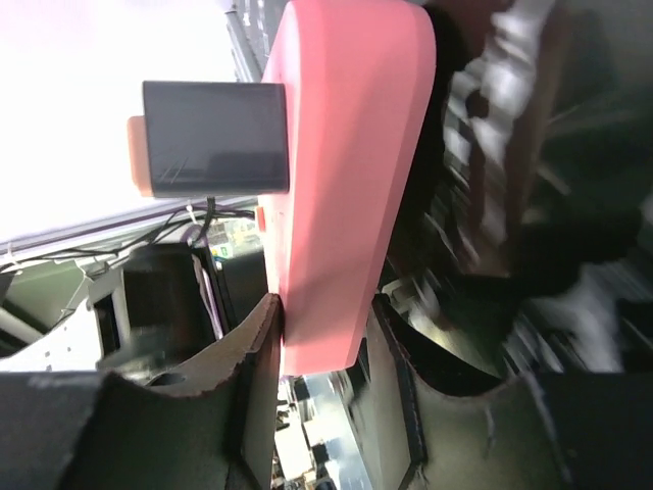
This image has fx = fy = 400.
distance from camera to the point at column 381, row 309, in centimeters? 12.2 centimeters
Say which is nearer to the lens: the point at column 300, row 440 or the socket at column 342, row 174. the socket at column 342, row 174
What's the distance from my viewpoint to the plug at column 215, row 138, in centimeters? 10.0 centimeters
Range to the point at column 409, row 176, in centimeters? 12.1 centimeters
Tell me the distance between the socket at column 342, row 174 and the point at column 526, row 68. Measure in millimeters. 45 millimeters
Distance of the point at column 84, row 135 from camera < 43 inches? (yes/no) yes
